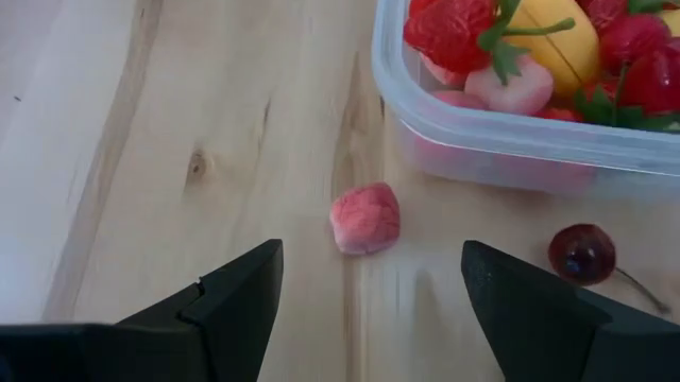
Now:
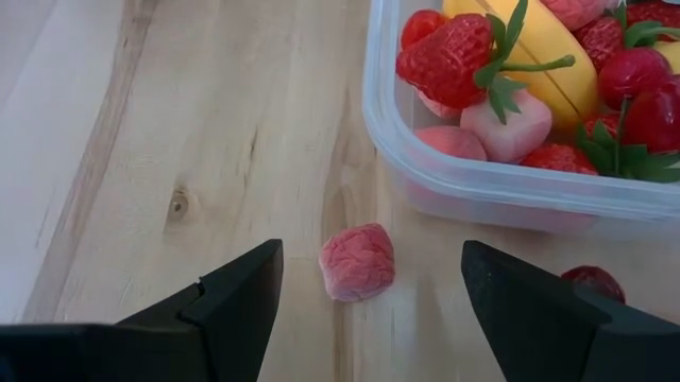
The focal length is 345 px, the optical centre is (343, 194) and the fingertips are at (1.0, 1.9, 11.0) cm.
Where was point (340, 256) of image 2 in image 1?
[349, 210]
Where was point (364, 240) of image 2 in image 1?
[372, 195]
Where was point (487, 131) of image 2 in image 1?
[489, 93]
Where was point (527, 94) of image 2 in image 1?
[529, 60]
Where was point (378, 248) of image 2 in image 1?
[385, 204]
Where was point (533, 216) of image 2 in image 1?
[533, 177]
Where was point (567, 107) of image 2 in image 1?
[568, 73]
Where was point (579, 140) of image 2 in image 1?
[578, 104]
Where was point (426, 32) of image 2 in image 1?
[433, 0]
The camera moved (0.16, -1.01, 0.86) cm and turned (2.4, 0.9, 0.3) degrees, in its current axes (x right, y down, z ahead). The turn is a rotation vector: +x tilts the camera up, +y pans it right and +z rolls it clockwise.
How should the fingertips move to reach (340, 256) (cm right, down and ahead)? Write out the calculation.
Same point in image 1: (349, 210)
Lens distortion: small
Without the rotation = (349, 210) rotated by (-2.4, -0.9, -0.3) degrees = (344, 224)
Shift in y = 224 - 256 = -32 px
Pixels from centre = 224 - 194 = 30 px
Depth = (focal length * move down - pixels from centre * move ahead) / shift = (345 * (-1.01) - 30 * 0.86) / (-32) = (-348.45 - 25.8) / (-32) = -374.25 / (-32) = 11.7 cm
Right of the camera = (x - centre x) * depth / focal length = (340 - 343) * 11.7 / 345 = -0.1 cm
Down from the camera = (y - centre y) * depth / focal length = (256 - 194) * 11.7 / 345 = 2.1 cm
Offset = (right, down, depth) - fingertips = (-0.1, 2.1, 11.7) - (1.0, 1.9, 11.0) = (-1.1, 0.2, 0.7) cm
Between the fingers? maybe
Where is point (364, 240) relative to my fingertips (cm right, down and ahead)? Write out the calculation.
Same point in image 1: (372, 195)
Lens distortion: small
Without the rotation = (372, 195) rotated by (-2.4, -0.9, -0.3) degrees = (367, 209)
Shift in y = 209 - 240 = -31 px
Pixels from centre = 209 - 194 = 15 px
Depth = (focal length * move down - pixels from centre * move ahead) / shift = (345 * (-1.01) - 15 * 0.86) / (-31) = (-348.45 - 12.9) / (-31) = -361.35 / (-31) = 11.7 cm
Right of the camera = (x - centre x) * depth / focal length = (364 - 343) * 11.7 / 345 = 0.7 cm
Down from the camera = (y - centre y) * depth / focal length = (240 - 194) * 11.7 / 345 = 1.6 cm
Offset = (right, down, depth) - fingertips = (0.7, 1.6, 11.7) - (1.0, 1.9, 11.0) = (-0.3, -0.3, 0.7) cm
Between the fingers? maybe
